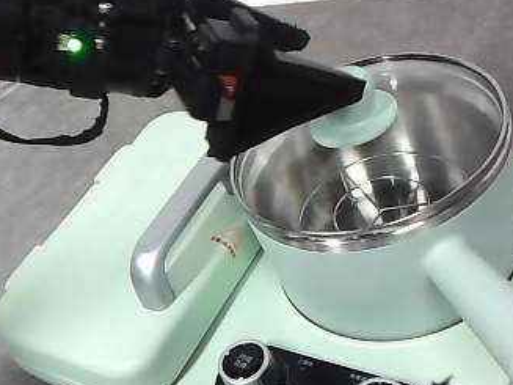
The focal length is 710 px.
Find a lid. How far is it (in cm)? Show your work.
Pixel: (316, 195)
Opposite edges: (277, 238), (488, 76)
Apparent size = sqrt((488 - 277)**2 + (238 - 76)**2) = 266 px
True size ~ 15.1 cm
Distance from the camera = focal length * true size / apparent size = 710 * 15.1 / 266 = 40.3 cm
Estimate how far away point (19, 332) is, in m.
0.505
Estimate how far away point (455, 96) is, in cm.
41.6
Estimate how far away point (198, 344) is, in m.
0.469
